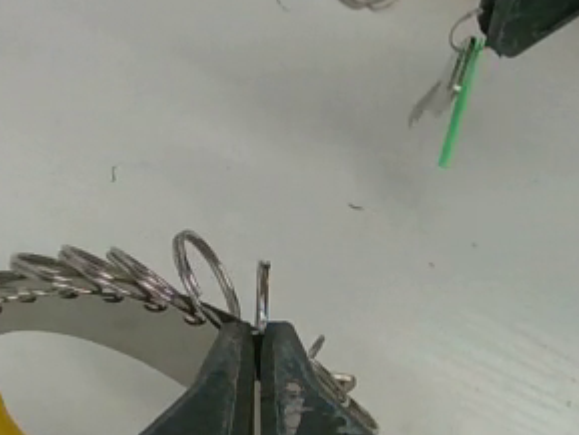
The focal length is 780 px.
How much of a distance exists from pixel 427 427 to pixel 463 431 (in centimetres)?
1.2

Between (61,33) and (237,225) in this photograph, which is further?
(61,33)

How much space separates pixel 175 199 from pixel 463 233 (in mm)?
118

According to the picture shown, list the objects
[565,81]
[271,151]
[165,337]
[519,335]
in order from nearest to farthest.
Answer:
1. [165,337]
2. [519,335]
3. [271,151]
4. [565,81]

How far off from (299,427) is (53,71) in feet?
1.01

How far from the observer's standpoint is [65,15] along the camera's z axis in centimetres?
39.0

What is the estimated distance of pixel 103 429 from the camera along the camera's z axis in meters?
0.26

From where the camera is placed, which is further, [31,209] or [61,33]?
[61,33]

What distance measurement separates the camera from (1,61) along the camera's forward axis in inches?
14.49

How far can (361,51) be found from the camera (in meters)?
0.38

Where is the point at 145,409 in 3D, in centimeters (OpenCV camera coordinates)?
(-5.0, 6.6, 26.6)

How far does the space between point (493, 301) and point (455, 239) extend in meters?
0.03

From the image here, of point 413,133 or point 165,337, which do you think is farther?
point 413,133

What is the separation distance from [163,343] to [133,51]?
0.24 metres

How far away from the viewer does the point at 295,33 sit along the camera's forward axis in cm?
38.8

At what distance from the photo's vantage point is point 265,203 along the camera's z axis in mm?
323

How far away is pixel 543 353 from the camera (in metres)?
0.29

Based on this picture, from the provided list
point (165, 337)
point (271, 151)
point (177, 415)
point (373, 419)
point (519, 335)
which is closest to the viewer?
point (177, 415)

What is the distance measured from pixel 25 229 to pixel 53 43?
112 mm

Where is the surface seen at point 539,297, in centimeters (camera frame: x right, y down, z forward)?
(9.6, 3.1, 30.0)

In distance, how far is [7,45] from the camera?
0.38 m

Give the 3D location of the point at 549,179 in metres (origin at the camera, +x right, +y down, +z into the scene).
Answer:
(0.111, -0.016, 0.337)

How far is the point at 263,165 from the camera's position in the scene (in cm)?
33.5
